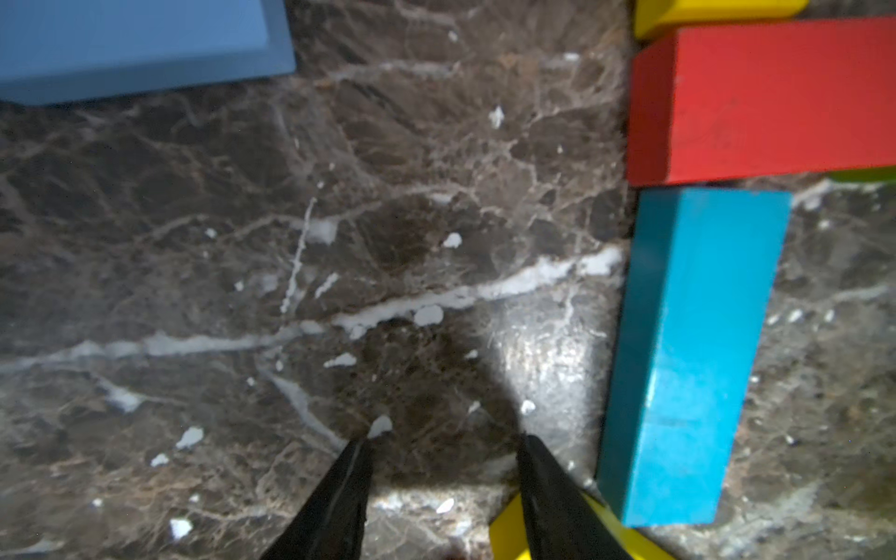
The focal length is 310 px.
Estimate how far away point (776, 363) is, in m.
0.100
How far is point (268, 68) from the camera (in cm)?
6.9
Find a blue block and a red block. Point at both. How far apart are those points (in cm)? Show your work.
Blue block: at (707, 241), depth: about 7.3 cm
Red block: at (754, 100), depth: about 6.7 cm
Difference in the image plane: about 2.8 cm
Depth difference = 7.3 - 6.7 = 0.6 cm
Total distance = sqrt(difference in the image plane^2 + depth difference^2) = sqrt(2.8^2 + 0.6^2) = 2.9 cm
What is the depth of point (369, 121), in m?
0.076
